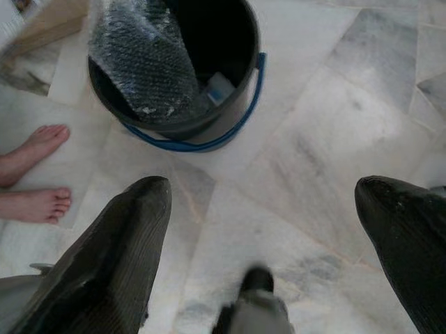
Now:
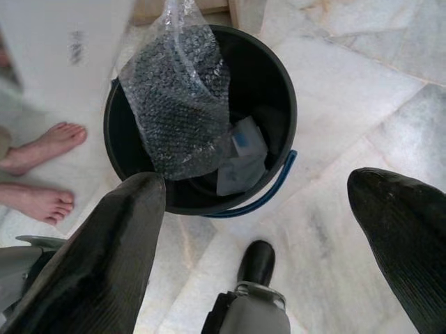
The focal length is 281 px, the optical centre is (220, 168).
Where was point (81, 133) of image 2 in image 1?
[64, 130]
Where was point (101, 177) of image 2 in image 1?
[93, 165]
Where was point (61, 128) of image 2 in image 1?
[43, 131]
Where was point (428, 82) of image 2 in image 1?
[362, 8]
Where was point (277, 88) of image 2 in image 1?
[234, 16]
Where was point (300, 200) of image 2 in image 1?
[283, 132]
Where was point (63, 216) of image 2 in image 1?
[63, 212]
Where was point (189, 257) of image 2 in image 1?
[197, 213]
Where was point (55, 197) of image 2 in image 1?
[51, 194]
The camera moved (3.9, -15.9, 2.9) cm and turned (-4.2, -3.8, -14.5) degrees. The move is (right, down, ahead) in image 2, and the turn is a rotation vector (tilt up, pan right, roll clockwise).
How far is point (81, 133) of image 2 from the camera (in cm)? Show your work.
In image 1: (64, 130)
Lens distortion: small
Without the rotation = (64, 130) rotated by (4.2, 3.8, 14.5) degrees = (102, 75)
Disparity in y = 75 - 133 = -58 px
Pixels from centre = 75 - 168 = -93 px
Depth = (focal length × move down - pixels from centre × move ahead) / disparity = (281 × (-15.9) - (-93) × 2.9) / (-58) = (-4467.9 - (-269.7)) / (-58) = -4198.2 / (-58) = 72.4 cm
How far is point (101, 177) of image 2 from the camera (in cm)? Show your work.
In image 1: (93, 165)
Lens distortion: small
Without the rotation = (93, 165) rotated by (4.2, 3.8, 14.5) degrees = (121, 116)
Disparity in y = 116 - 177 = -61 px
Pixels from centre = 116 - 168 = -52 px
Depth = (focal length × move down - pixels from centre × move ahead) / disparity = (281 × (-15.9) - (-52) × 2.9) / (-61) = (-4467.9 - (-150.8)) / (-61) = -4317.1 / (-61) = 70.8 cm
